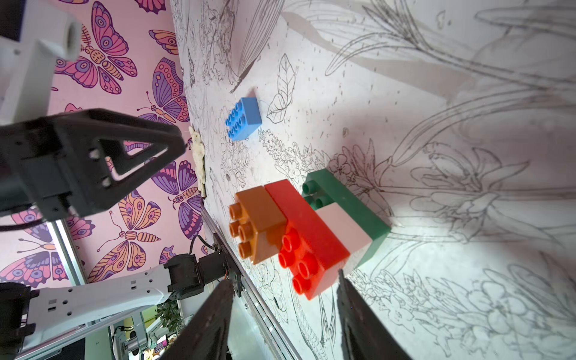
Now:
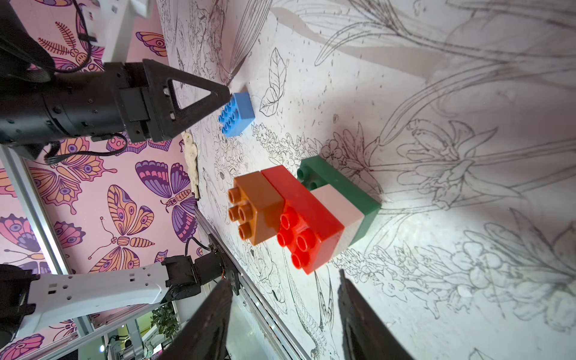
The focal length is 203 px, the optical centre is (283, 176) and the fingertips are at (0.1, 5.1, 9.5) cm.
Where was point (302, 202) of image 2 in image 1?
[306, 224]
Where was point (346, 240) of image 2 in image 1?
[350, 266]
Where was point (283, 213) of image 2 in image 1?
[285, 234]
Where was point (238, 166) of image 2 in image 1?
[243, 170]
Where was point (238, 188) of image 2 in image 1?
[239, 205]
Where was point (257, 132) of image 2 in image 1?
[263, 138]
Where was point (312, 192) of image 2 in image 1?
[317, 212]
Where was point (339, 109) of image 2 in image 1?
[349, 123]
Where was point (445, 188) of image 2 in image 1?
[463, 220]
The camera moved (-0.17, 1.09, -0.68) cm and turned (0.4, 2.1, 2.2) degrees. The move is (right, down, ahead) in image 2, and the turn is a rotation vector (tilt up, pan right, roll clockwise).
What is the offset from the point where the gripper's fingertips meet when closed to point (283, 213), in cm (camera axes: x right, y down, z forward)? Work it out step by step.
Match in image 1: (285, 234)
Lens distortion: small
Without the rotation = (285, 234) rotated by (-0.4, -2.1, -2.2) degrees = (280, 236)
Shift in y = 236 - 213 = 23 px
Pixels from centre = 236 - 176 = 60 px
Depth = (focal length * move down - pixels from centre * move ahead) / shift = (203 * 1.09 - 60 * (-0.68)) / 23 = (221.27 - (-40.8)) / 23 = 262.07 / 23 = 11.4 cm
Right of the camera = (x - centre x) * depth / focal length = (283 - 283) * 11.4 / 203 = 0.0 cm
Down from the camera = (y - centre y) * depth / focal length = (213 - 176) * 11.4 / 203 = 2.1 cm
From the fingertips = (right, down, depth) - fingertips = (0.0, 2.1, 11.4) - (0.1, 5.1, 9.5) = (-0.1, -3.0, 1.9) cm
Would closing now pinch that exact spot? no
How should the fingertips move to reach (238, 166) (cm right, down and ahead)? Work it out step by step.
Match in image 1: (243, 170)
Lens distortion: small
Without the rotation = (243, 170) rotated by (-0.4, -2.1, -2.2) degrees = (235, 173)
Shift in y = 173 - 166 = 7 px, too small to triangulate
Estimated depth ≈ 33.0 cm
Right of the camera ≈ -7.4 cm
Down from the camera ≈ -1.5 cm
From the fingertips = (right, down, depth) - fingertips = (-7.4, -1.5, 33.0) - (0.1, 5.1, 9.5) = (-7.5, -6.6, 23.5) cm
Would closing now pinch that exact spot? no
